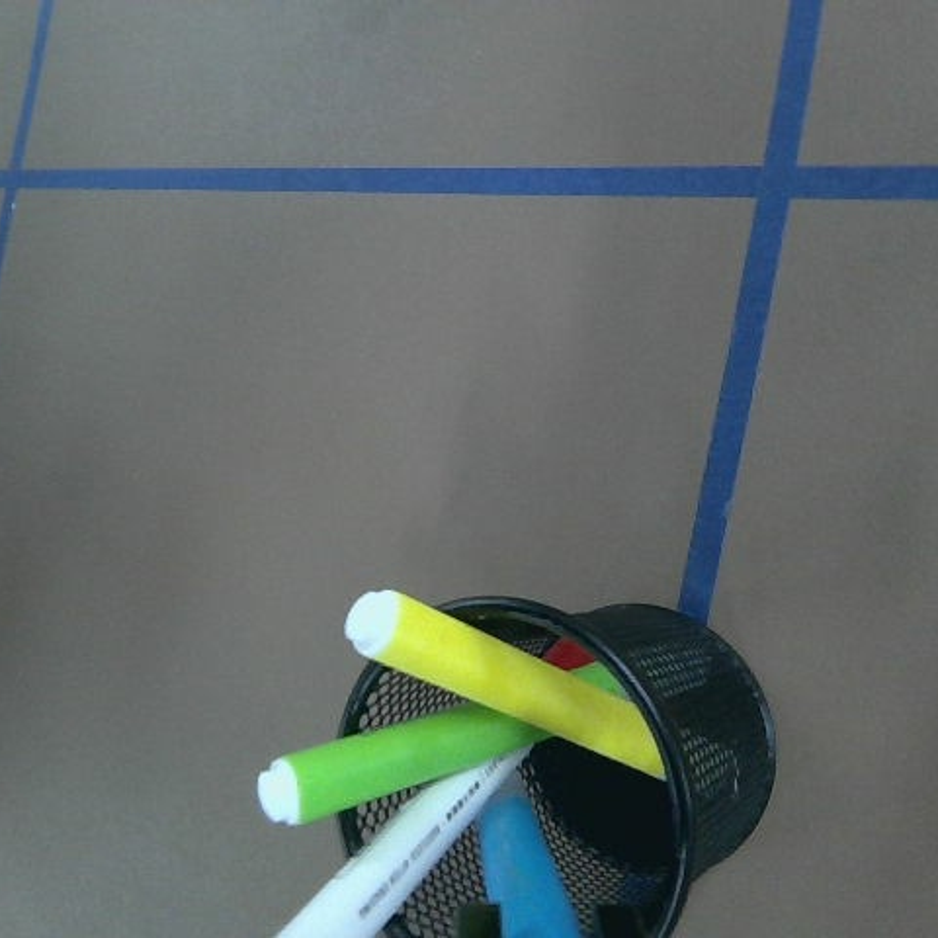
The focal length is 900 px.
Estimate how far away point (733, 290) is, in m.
0.295
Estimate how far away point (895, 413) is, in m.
0.266
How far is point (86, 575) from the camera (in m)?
0.436
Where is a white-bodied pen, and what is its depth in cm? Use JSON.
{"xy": [380, 878], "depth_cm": 19.8}
